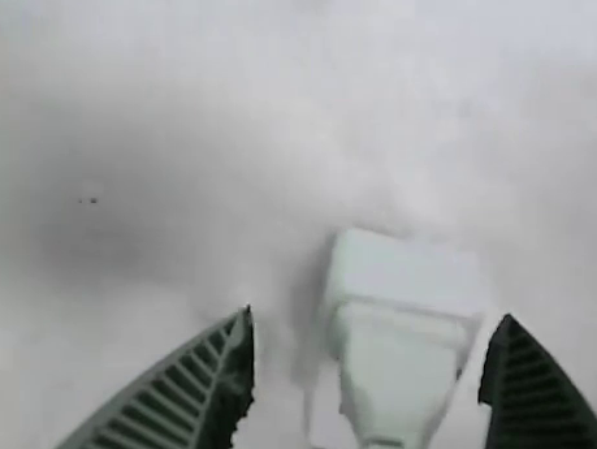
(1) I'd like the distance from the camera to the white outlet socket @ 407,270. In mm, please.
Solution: It's about 121 millimetres away.
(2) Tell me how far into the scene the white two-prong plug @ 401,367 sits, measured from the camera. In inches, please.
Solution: It's about 4.2 inches away.
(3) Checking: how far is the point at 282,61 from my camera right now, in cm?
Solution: I'd say 11.1 centimetres.
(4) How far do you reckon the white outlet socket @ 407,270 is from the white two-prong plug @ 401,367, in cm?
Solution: Just about 2.2 centimetres.
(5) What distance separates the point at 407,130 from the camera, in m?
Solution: Somewhere near 0.117 metres.
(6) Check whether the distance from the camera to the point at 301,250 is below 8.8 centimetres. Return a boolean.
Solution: false
